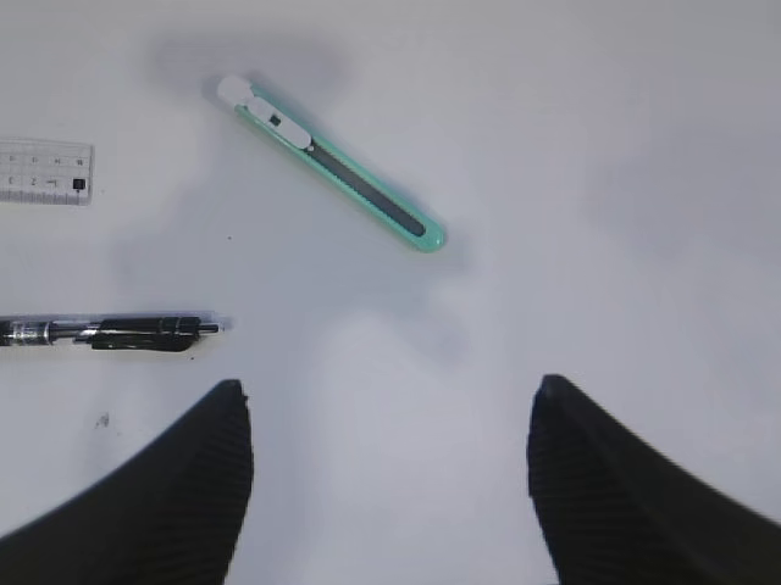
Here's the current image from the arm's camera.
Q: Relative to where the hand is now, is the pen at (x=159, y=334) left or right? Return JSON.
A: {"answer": "left"}
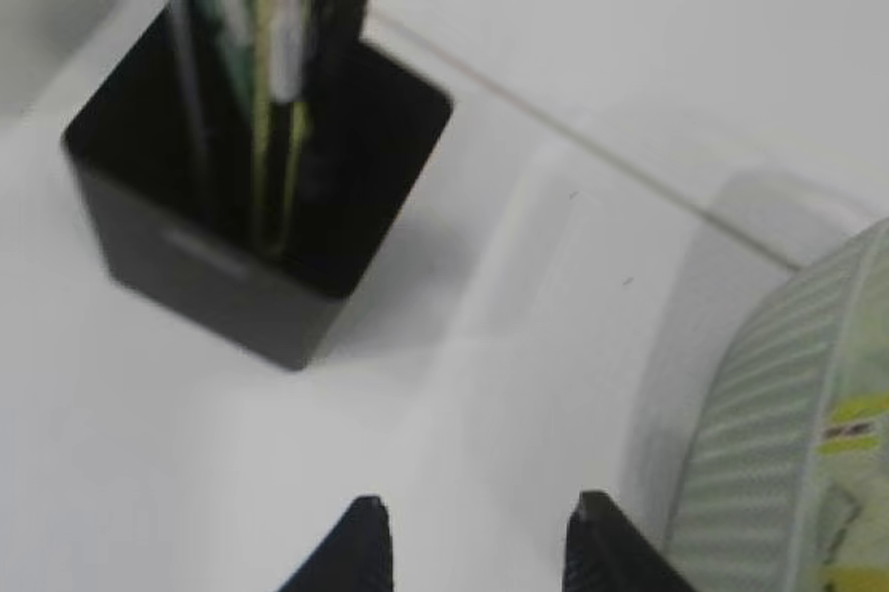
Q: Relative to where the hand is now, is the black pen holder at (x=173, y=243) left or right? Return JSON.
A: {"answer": "left"}
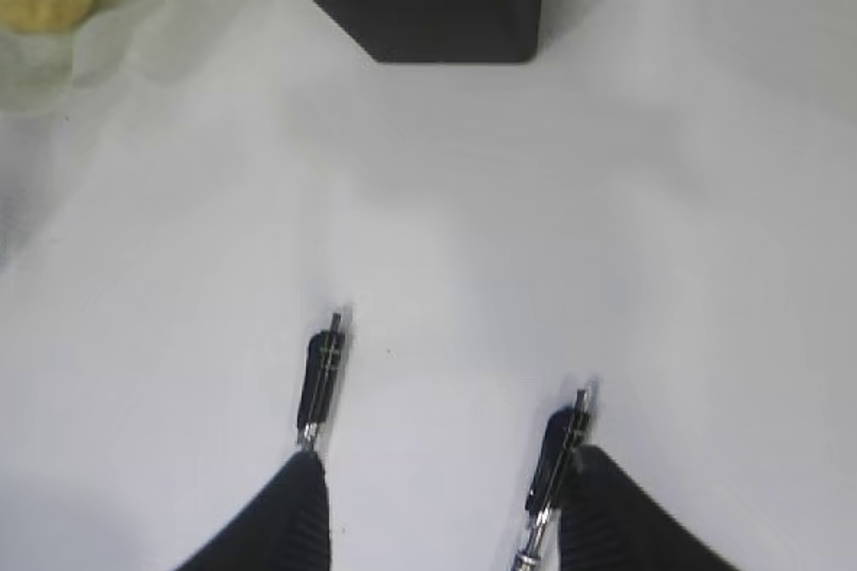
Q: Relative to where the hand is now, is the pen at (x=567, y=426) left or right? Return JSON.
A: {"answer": "right"}
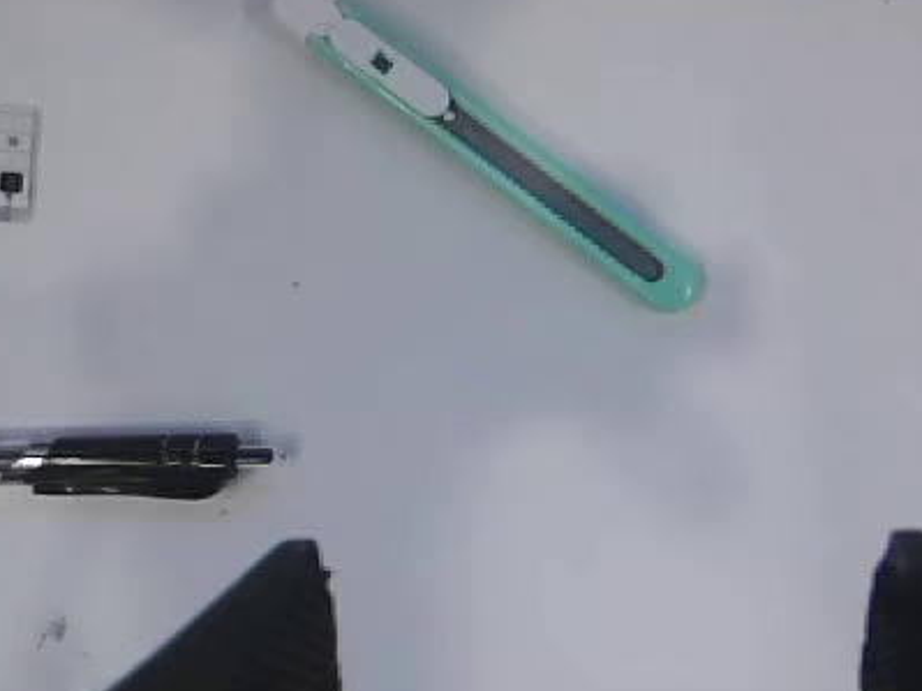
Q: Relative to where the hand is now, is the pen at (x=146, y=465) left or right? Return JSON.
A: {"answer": "left"}
